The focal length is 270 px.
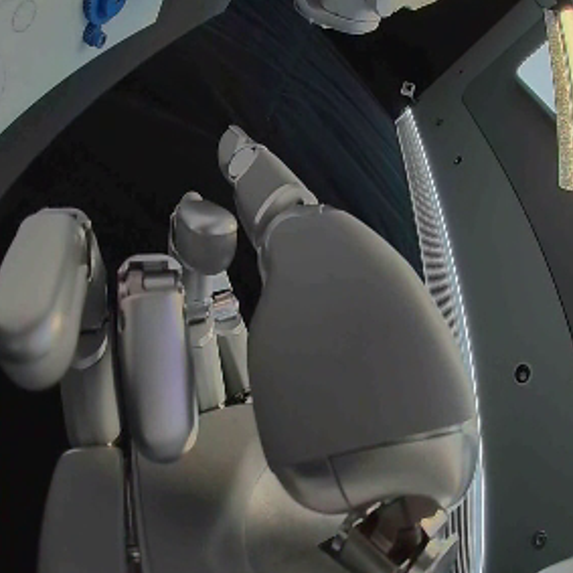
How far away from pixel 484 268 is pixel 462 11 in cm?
215.1

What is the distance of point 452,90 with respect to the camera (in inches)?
80.71

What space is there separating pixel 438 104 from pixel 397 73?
594mm

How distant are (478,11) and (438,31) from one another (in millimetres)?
485

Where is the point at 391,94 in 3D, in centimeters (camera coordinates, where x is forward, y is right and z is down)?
(264.0, 122.2, -170.4)

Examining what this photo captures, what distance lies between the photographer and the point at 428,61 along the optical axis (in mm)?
2218

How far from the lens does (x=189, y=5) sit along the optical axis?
1.296 feet

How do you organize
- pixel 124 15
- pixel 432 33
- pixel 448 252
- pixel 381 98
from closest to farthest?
pixel 124 15 < pixel 448 252 < pixel 432 33 < pixel 381 98

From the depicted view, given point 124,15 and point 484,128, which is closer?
point 124,15

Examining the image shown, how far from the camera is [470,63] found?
6.350ft

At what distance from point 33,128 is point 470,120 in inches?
101.64

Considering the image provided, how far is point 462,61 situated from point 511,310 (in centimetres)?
215.3

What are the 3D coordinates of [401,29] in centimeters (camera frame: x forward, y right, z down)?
(208.5, 119.8, -200.4)

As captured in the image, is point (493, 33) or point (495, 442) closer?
point (495, 442)

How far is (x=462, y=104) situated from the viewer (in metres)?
1.897

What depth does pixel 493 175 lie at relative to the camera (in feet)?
4.906

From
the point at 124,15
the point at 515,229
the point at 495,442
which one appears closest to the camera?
the point at 124,15

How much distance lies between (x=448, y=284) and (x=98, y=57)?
1804 mm

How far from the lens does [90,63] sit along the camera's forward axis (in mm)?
242

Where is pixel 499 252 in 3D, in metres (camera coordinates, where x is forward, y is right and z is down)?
(1.330, 1.253, -0.123)

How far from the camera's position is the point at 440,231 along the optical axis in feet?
5.623

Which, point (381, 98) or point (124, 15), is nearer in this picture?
point (124, 15)

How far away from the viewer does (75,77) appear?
0.758 ft
